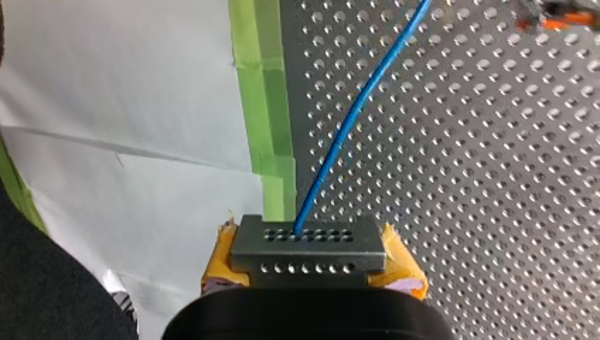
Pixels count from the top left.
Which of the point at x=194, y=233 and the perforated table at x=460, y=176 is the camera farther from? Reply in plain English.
Ranking the point at x=194, y=233 and the perforated table at x=460, y=176 by depth, the farther comes out as the point at x=194, y=233.
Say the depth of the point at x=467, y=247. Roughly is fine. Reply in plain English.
The range from the camera to the point at x=467, y=247 is 445 mm.
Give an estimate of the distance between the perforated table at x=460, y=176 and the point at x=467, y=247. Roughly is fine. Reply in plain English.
Taking depth into account, the perforated table at x=460, y=176 and the point at x=467, y=247 are 87 mm apart.
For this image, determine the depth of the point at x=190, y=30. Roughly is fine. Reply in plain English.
The point at x=190, y=30 is at a depth of 415 mm.
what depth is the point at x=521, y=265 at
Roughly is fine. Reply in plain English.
Along the camera's viewing axis, the point at x=521, y=265 is 435 mm out.
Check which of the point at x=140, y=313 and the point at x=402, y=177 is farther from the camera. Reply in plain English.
Of the point at x=140, y=313 and the point at x=402, y=177, the one with the larger depth is the point at x=140, y=313.
